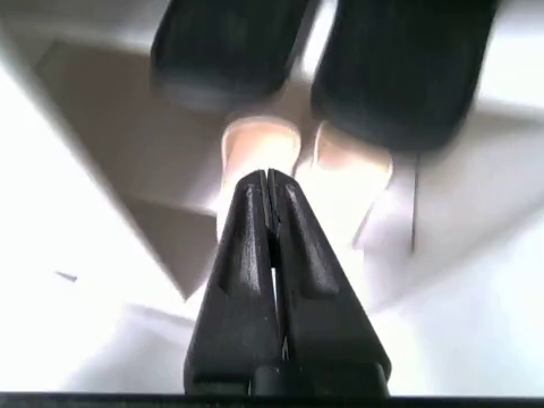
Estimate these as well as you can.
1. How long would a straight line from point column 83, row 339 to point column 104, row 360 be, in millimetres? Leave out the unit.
62
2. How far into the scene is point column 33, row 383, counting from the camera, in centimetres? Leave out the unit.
64.4
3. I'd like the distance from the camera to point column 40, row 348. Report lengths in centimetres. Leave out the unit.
66.9
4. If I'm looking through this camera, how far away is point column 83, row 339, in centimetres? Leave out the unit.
68.0
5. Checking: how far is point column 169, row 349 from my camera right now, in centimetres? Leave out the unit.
67.9
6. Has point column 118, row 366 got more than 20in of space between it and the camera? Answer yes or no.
yes
